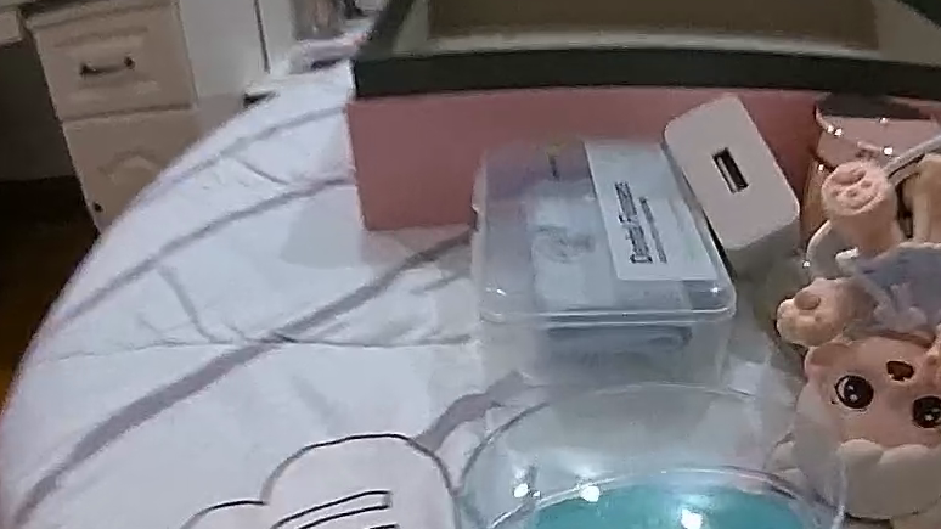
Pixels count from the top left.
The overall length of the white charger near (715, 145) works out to 46 millimetres.
